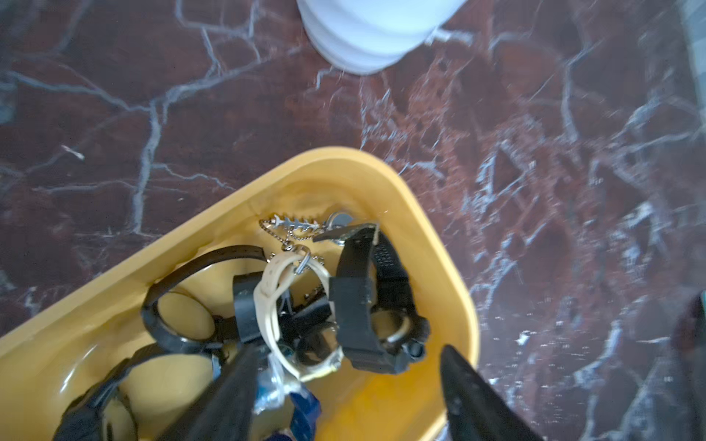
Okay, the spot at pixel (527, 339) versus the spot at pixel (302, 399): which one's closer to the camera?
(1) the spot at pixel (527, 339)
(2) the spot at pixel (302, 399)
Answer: 2
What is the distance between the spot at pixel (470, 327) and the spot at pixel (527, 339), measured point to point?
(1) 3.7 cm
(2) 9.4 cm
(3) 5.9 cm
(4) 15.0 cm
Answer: 4
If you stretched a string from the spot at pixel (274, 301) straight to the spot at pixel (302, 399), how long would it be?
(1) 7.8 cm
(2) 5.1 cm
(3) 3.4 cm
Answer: 1
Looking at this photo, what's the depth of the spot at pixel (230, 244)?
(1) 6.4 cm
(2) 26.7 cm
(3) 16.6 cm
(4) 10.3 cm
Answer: 3
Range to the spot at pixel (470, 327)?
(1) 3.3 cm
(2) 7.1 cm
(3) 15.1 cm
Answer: 3
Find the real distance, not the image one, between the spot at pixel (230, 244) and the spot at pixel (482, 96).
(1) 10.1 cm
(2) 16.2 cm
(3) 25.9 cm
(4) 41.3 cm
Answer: 3
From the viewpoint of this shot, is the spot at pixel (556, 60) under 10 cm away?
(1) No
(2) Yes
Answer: 1
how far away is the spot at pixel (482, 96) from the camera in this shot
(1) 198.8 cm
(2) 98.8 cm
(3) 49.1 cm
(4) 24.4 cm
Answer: 4
